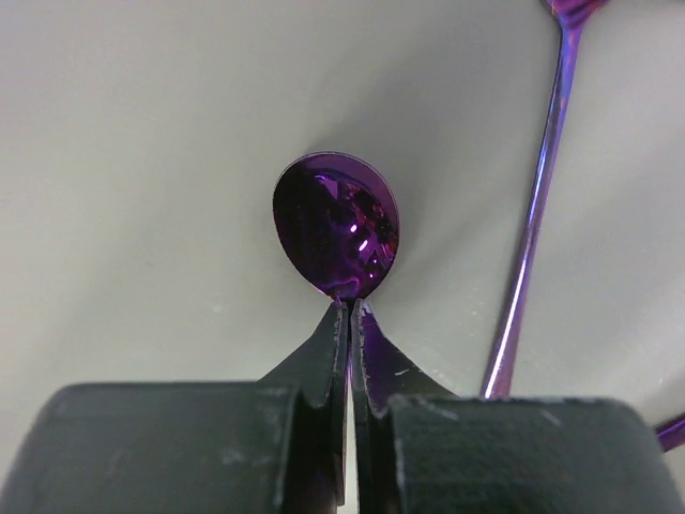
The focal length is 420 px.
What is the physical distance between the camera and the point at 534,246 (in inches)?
5.76

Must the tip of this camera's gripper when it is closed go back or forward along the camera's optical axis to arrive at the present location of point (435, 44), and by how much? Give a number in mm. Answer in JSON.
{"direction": "back", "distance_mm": 18}

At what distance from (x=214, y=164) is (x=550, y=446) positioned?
0.451 ft

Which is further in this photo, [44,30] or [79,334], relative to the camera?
[79,334]

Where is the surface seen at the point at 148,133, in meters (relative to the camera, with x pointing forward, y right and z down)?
(0.143, -0.069, -0.043)

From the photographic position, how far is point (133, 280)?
158mm

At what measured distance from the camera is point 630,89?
13.1 cm

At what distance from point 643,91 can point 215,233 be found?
0.492 ft

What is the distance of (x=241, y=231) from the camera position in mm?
151

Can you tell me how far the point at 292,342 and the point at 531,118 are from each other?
0.116 m

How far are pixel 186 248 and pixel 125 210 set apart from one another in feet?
0.084

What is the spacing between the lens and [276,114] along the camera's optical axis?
0.457ft

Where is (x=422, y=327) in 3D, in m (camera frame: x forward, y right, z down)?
(0.157, 0.028, 0.026)

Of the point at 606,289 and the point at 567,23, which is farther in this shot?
the point at 606,289

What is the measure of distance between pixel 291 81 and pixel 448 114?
5.3cm

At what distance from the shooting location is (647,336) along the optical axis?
0.153 meters

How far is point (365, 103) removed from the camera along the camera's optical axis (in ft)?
0.449

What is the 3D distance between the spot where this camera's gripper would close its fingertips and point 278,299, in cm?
2.8

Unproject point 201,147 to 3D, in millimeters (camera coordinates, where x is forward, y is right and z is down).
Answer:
(143, -50, -38)

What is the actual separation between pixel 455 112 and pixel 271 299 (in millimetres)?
92

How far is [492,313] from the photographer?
154 mm

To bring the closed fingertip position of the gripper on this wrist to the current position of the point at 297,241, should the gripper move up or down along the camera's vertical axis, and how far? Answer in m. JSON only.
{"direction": "up", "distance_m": 0.024}

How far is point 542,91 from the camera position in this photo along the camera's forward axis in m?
0.133

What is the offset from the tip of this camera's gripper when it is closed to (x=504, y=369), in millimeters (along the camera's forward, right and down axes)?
(11, 59, 24)
